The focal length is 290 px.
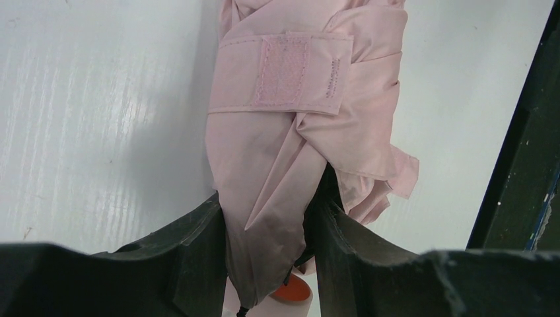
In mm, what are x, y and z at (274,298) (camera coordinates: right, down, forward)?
(-4, 59, 123)

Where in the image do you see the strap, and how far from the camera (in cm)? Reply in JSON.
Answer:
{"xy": [290, 72], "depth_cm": 9.8}

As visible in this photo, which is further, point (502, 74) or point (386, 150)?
point (502, 74)

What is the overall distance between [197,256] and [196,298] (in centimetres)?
1.3

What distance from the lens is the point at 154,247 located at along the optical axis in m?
0.073

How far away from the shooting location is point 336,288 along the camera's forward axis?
8.0cm

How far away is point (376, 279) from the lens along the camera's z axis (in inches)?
1.89

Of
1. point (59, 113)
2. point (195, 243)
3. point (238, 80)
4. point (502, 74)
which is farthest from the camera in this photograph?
point (502, 74)

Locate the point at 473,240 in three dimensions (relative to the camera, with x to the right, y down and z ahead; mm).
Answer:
(166, 68, 248)

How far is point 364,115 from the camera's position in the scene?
3.93 inches

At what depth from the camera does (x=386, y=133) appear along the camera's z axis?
0.107 meters

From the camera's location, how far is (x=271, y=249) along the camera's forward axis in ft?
0.349

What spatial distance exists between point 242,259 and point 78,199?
0.093m

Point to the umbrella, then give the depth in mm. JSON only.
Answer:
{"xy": [277, 152], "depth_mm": 102}

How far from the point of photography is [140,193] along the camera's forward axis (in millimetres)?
149

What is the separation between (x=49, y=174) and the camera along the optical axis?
134mm

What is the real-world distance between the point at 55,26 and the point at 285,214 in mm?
129

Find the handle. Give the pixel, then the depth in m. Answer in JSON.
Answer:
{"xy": [290, 298], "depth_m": 0.124}

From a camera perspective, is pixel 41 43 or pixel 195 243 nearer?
pixel 195 243
